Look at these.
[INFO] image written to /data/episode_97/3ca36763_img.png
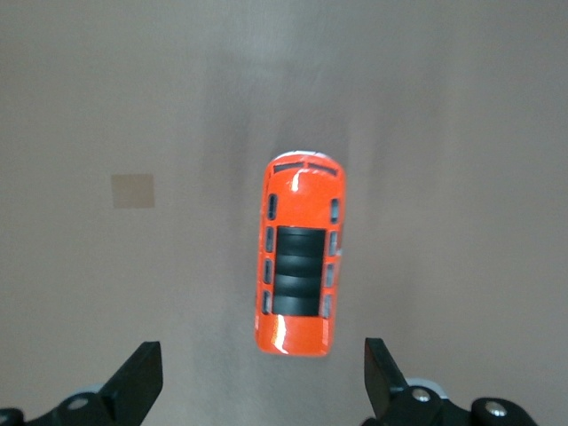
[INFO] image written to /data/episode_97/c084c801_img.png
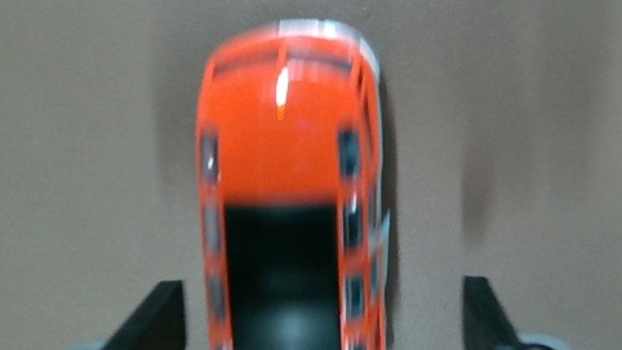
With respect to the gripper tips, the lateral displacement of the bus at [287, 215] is 0.9 centimetres left.
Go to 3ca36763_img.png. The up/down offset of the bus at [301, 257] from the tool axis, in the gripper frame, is 3.7 centimetres up.
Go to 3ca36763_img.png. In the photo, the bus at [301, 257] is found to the right of the gripper.
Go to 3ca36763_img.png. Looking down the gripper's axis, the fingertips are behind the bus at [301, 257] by 2.9 centimetres.
